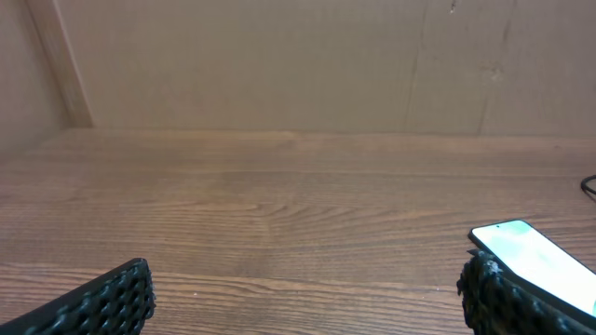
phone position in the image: column 535, row 261
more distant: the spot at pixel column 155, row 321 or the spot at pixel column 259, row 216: spot at pixel column 259, row 216
